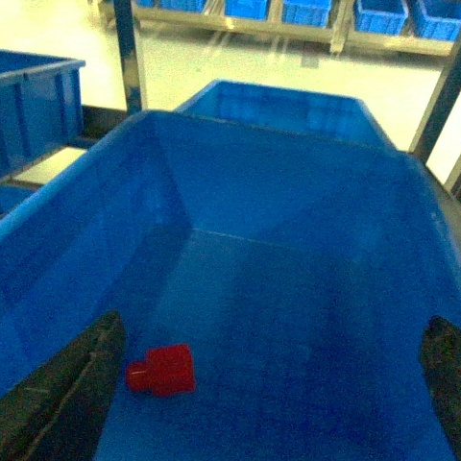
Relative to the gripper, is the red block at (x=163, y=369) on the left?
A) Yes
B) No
A)
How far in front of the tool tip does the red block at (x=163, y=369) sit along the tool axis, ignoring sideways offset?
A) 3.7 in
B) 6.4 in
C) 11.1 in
B)
